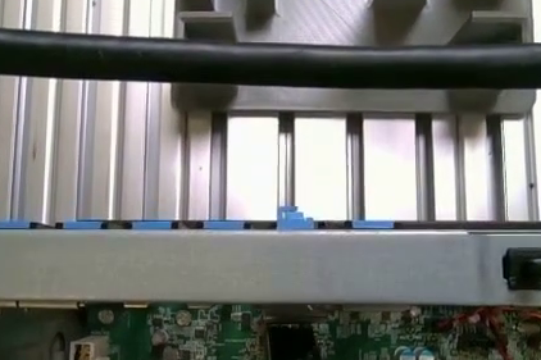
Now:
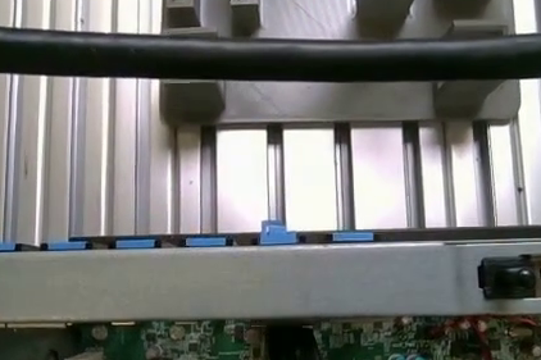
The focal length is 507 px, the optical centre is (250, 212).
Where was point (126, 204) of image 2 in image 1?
[134, 187]
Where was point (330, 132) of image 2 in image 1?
[342, 122]
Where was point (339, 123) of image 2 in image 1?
[351, 113]
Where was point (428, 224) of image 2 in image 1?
[439, 217]
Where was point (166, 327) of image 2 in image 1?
[172, 313]
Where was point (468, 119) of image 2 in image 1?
[482, 113]
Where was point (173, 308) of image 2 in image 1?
[189, 289]
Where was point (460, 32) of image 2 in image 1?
[478, 25]
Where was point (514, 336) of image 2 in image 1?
[522, 331]
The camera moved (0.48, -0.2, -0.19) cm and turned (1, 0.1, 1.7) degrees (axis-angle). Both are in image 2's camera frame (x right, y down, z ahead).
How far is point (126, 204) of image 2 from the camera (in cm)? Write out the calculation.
Match in image 1: (134, 187)
Lens distortion: small
With the camera's turn undone = (134, 187) rotated by (-1, -0.1, -1.7) degrees = (133, 199)
Shift in x = 133 - 126 = 7 px, too small to triangulate
Estimated depth ≈ 29.3 cm
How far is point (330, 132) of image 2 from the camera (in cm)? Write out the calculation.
Match in image 1: (342, 122)
Lens distortion: small
With the camera's turn undone = (342, 122) rotated by (-1, -0.1, -1.7) degrees = (338, 128)
Shift in x = 338 - 330 = 8 px, too small to triangulate
Estimated depth ≈ 29.6 cm
